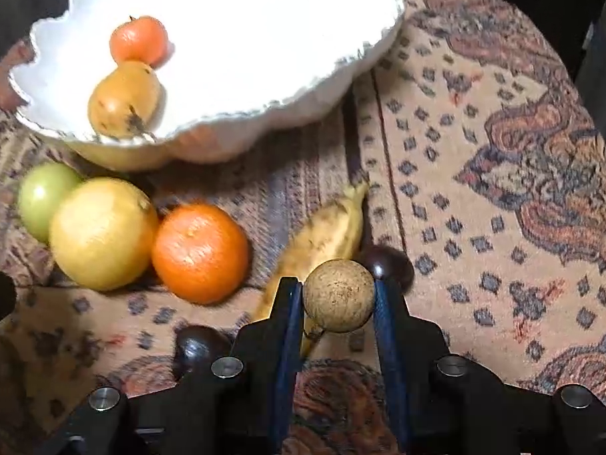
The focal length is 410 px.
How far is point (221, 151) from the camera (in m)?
0.191
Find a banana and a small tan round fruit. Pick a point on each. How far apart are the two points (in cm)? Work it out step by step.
Banana: at (332, 228), depth ≈ 18.1 cm
Small tan round fruit: at (340, 288), depth ≈ 11.3 cm
Difference in the image plane ≈ 0.9 cm
Depth difference = 18.1 - 11.3 = 6.8 cm
Straight-line distance = sqrt(difference in the image plane^2 + depth difference^2) = sqrt(0.9^2 + 6.8^2) = 6.9 cm
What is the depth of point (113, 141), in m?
0.167
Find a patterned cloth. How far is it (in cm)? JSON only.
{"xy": [473, 137], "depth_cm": 23.7}
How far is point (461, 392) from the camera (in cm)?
6.5
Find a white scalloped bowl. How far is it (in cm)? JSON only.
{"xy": [273, 14], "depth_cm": 31.3}
